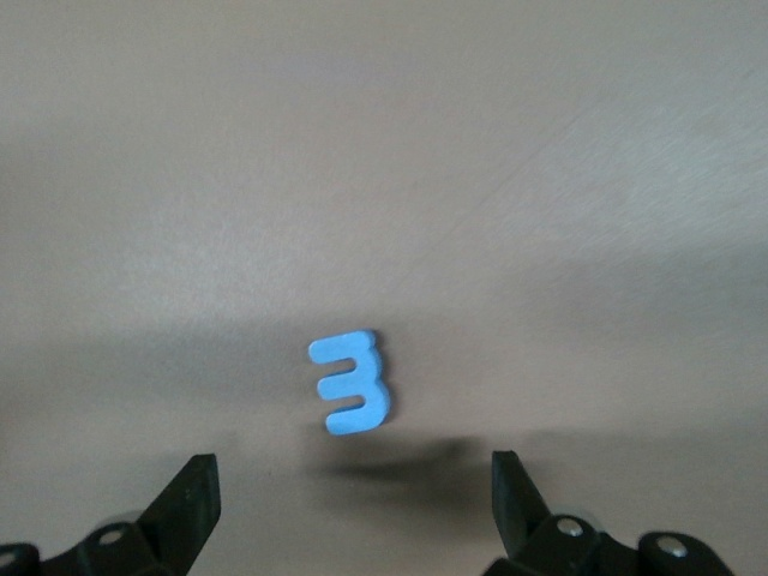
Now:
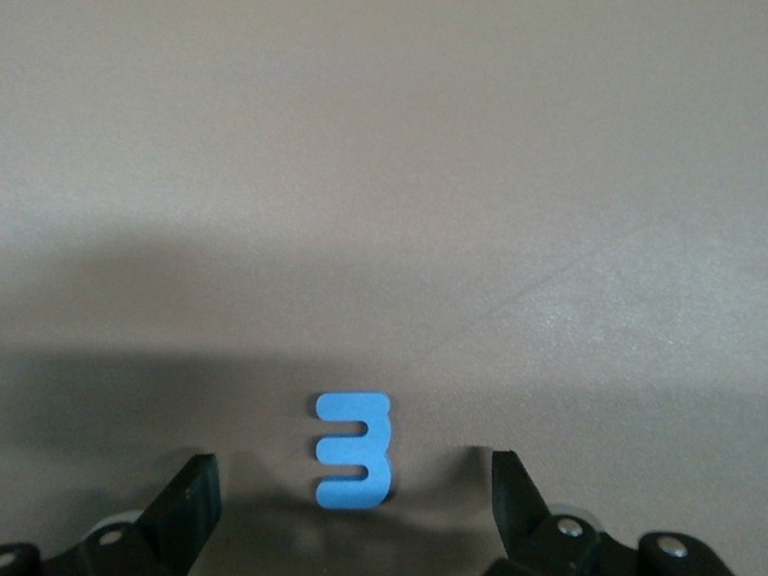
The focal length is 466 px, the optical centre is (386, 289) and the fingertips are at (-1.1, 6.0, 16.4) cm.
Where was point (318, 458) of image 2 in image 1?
[321, 396]
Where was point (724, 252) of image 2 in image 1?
[672, 118]
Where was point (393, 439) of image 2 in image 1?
[381, 368]
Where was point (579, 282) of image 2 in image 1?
[527, 186]
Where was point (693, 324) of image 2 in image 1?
[647, 201]
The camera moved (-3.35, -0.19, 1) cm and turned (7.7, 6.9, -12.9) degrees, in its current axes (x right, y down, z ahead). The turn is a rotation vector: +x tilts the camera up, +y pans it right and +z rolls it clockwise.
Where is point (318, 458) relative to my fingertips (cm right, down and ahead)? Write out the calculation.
Same point in image 1: (321, 396)
Lens distortion: small
Without the rotation = (321, 396) rotated by (-7.7, -6.9, 12.9) degrees = (228, 443)
Shift in x = 228 - 318 = -90 px
Pixels from centre = 228 - 386 = -158 px
Depth = (focal length * move right - pixels from centre * move ahead) / shift = (466 * (-3.35) - (-158) * 1) / (-90) = (-1561.1 - (-158)) / (-90) = -1403.1 / (-90) = 15.6 cm
Right of the camera = (x - centre x) * depth / focal length = (318 - 386) * 15.6 / 466 = -2.3 cm
Down from the camera = (y - centre y) * depth / focal length = (458 - 289) * 15.6 / 466 = 5.7 cm
From the fingertips = (right, down, depth) - fingertips = (-2.3, 5.7, 15.6) - (-1.1, 6.0, 16.4) = (-1.2, -0.3, -0.8) cm
Between the fingers? yes
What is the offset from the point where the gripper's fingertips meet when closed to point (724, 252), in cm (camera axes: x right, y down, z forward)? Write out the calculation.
Same point in image 1: (672, 118)
Lens distortion: small
Without the rotation = (672, 118) rotated by (-7.7, -6.9, 12.9) degrees = (614, 249)
Shift in x = 614 - 724 = -110 px
Pixels from centre = 614 - 386 = 228 px
Depth = (focal length * move right - pixels from centre * move ahead) / shift = (466 * (-3.35) - 228 * 1) / (-110) = (-1561.1 - 228) / (-110) = -1789.1 / (-110) = 16.3 cm
Right of the camera ≈ 12.0 cm
Down from the camera ≈ -1.3 cm
From the fingertips = (right, down, depth) - fingertips = (12.0, -1.3, 16.3) - (-1.1, 6.0, 16.4) = (13.1, -7.3, -0.1) cm
Between the fingers? no
